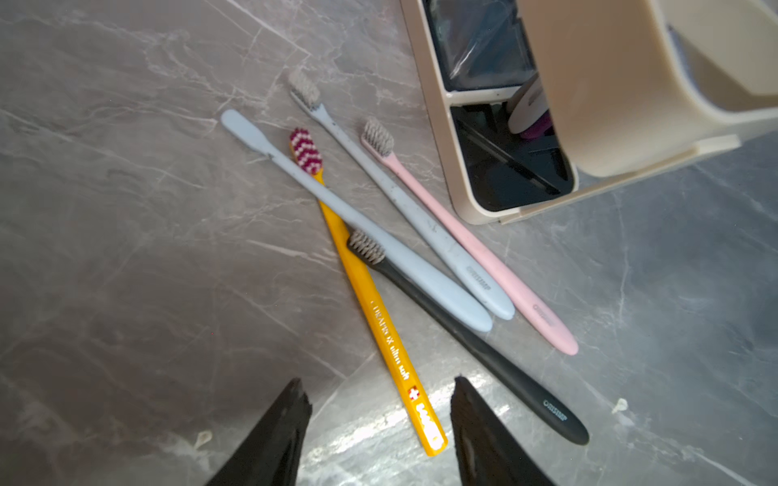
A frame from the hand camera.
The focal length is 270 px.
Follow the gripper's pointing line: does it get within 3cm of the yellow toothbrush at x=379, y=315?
Yes.
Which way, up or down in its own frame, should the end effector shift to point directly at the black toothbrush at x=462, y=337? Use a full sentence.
In the gripper frame, pointing straight at the black toothbrush at x=462, y=337 requires the gripper to move down.
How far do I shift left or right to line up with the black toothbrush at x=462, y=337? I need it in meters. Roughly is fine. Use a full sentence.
The off-center distance of the black toothbrush at x=462, y=337 from the gripper centerline is 0.05m right.
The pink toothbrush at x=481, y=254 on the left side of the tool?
No.
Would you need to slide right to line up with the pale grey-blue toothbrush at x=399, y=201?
Yes.
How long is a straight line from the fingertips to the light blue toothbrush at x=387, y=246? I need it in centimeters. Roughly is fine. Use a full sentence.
The distance from the fingertips to the light blue toothbrush at x=387, y=246 is 7cm.
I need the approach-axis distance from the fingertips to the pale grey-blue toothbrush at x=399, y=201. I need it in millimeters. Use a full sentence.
The forward offset of the pale grey-blue toothbrush at x=399, y=201 from the gripper's fingertips along the gripper's axis is 91mm.
